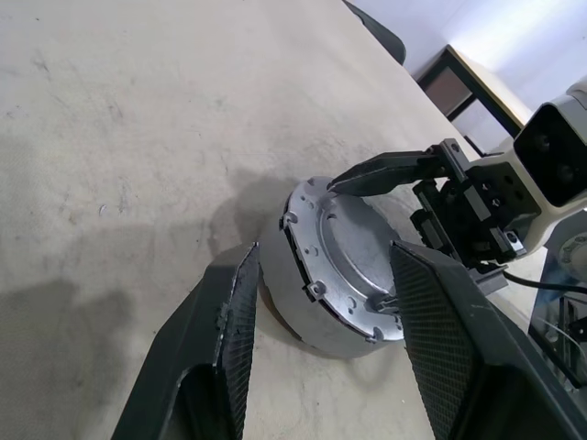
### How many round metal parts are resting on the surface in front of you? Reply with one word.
One

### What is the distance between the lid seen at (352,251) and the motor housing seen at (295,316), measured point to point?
Going straight from the lid seen at (352,251) to the motor housing seen at (295,316) covers 38mm.

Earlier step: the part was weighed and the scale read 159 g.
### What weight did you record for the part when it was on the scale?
159 g

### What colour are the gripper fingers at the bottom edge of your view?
They are black.

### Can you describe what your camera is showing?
A round metal part with a flanged top rests on a worn, pale surface, with my dark gripper fingers in the foreground and another robot gripper touching the part from the right.

